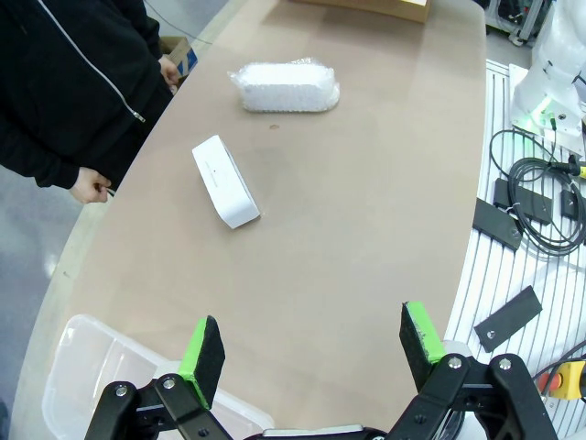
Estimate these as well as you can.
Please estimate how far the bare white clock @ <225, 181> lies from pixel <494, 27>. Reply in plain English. Around 240.2 centimeters.
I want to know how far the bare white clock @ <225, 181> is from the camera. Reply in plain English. Somewhere near 45.3 centimeters.
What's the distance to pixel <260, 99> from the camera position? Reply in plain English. It's about 53.7 centimeters away.
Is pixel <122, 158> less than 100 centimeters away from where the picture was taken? yep
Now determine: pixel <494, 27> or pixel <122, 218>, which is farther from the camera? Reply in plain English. I think pixel <494, 27>.
